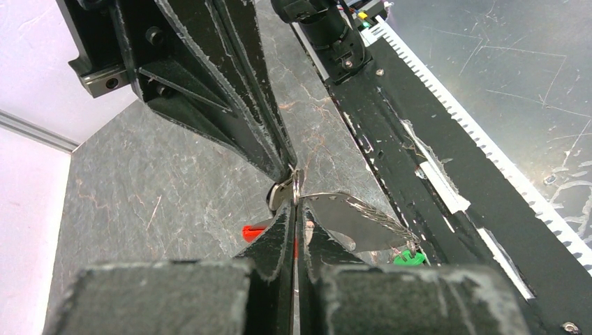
Need depth of point column 486, row 132 from the camera. Reply in plain English. -> I'd estimate 34.0 cm.
What depth does the camera see point column 19, row 145 at? Reply in plain English. -> Roughly 76.3 cm.
Point column 261, row 143 closer than point column 149, row 135? True or false? -> true
